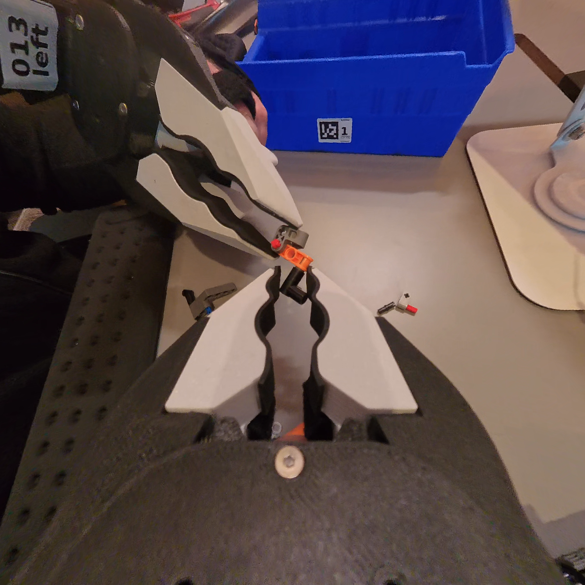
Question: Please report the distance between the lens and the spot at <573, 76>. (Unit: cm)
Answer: about 31.5 centimetres

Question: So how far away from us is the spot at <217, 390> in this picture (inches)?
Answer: about 2.6 inches

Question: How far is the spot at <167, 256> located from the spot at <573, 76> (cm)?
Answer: about 55.8 centimetres

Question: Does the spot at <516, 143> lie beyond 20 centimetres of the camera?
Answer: yep

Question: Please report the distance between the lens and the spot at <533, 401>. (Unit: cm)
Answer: about 18.3 centimetres

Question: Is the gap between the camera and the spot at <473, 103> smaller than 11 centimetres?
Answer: nope

